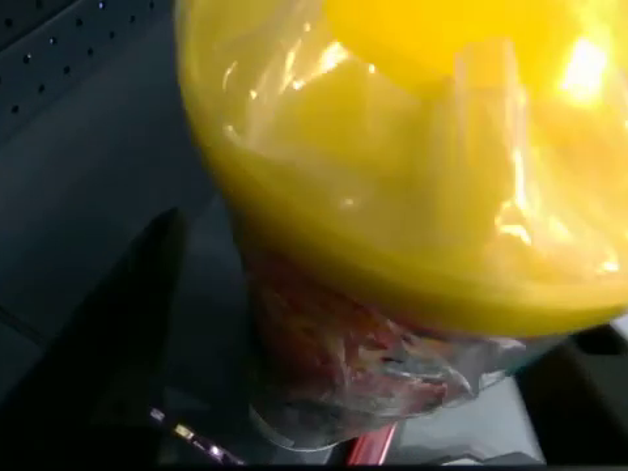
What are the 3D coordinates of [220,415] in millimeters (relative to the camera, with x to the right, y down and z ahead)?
(-48, 93, 219)

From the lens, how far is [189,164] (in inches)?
11.93

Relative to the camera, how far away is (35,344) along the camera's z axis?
227mm

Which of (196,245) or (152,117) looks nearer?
(196,245)

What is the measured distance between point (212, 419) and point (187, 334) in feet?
0.157

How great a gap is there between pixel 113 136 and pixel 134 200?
62mm

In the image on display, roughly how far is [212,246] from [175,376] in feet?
0.268

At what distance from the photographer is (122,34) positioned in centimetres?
36.2

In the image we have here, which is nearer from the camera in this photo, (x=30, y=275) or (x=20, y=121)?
(x=30, y=275)

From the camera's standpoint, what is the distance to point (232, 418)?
219 millimetres

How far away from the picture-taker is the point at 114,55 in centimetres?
35.6

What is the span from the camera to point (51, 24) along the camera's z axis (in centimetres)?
29.9

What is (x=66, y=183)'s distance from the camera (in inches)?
11.12

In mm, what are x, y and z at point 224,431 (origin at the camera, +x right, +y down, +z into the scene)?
(-46, 99, 215)

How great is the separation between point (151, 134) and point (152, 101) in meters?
0.035

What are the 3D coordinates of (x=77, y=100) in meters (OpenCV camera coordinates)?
(-0.181, -0.104, 0.324)

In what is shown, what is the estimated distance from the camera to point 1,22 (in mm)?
267

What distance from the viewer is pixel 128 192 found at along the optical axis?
0.934 feet

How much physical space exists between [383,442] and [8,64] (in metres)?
0.332

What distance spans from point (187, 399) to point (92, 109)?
9.09 inches
